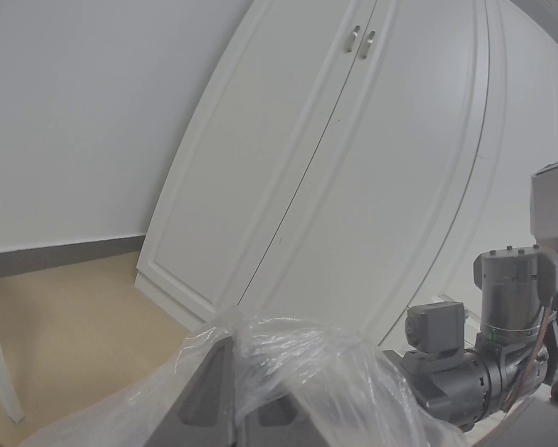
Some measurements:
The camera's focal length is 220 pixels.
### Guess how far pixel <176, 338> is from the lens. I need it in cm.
~57.9 cm.

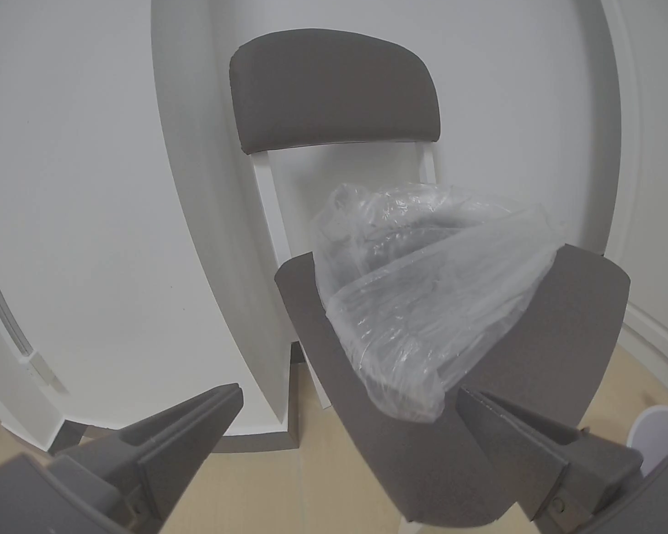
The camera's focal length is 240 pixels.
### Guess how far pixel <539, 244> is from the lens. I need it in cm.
~17.3 cm.

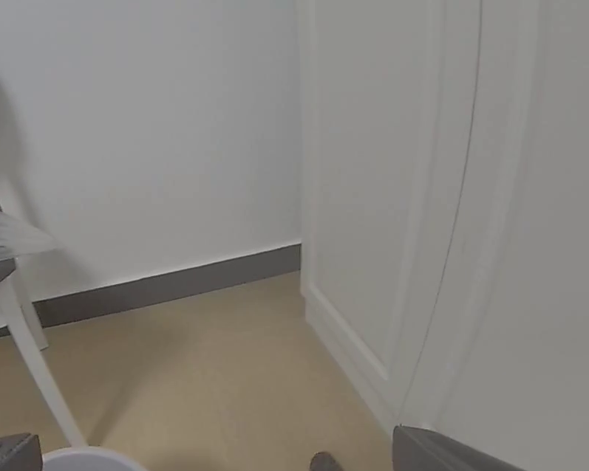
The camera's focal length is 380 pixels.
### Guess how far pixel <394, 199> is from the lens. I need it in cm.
~53.6 cm.

